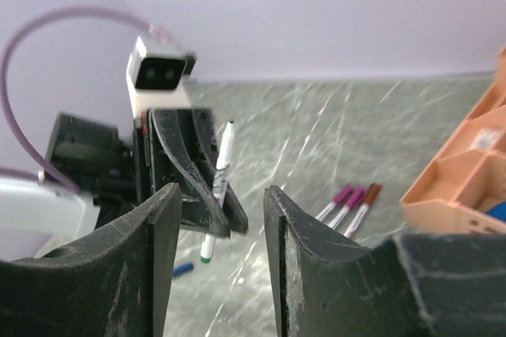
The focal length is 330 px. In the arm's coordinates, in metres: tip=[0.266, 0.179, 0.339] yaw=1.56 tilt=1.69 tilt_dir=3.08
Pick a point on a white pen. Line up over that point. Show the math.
White pen: at (219, 186)
Where the gripper would land: below the image
Error right in the image ≈ -0.038 m
Error up in the image ≈ 0.072 m
Image right, in the arm's axes = (cos(yaw), sin(yaw)) = (cos(1.56), sin(1.56)) = (0.011, 1.000)
Image up, in the arm's axes = (-sin(yaw), cos(yaw)) = (-1.000, 0.011)
Move = error right · image right + error up · image up = -0.038 · (0.011, 1.000) + 0.072 · (-1.000, 0.011) = (-0.072, -0.037) m
Goal = tip + move = (0.266, 0.179) + (-0.072, -0.037) = (0.194, 0.142) m
Distance to move = √((-0.072)² + (-0.037)²) = 0.081 m
Lined up before the move (within 0.02 m)? 0.081 ≥ 0.02, so no
